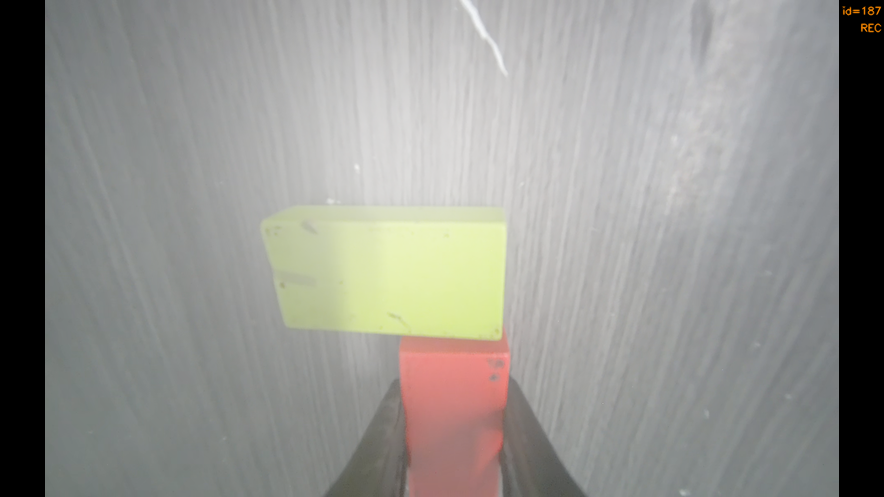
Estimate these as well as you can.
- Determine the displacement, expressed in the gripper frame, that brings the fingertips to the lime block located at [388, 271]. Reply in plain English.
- Roughly 1.5 cm to the left, 5.1 cm up and 0.6 cm back.
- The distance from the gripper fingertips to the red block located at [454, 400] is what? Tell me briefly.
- 2.1 cm in a straight line.
